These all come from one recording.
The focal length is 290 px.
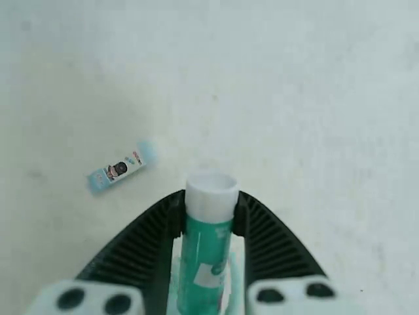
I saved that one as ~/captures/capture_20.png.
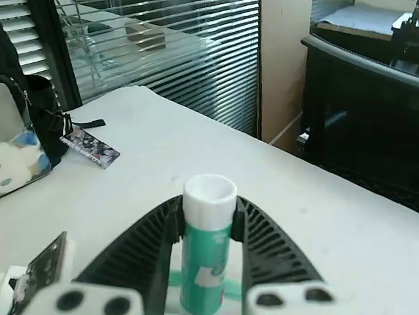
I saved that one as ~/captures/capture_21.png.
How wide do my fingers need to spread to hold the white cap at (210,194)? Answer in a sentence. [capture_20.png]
In reality, the white cap at (210,194) is 0.8 inches wide.
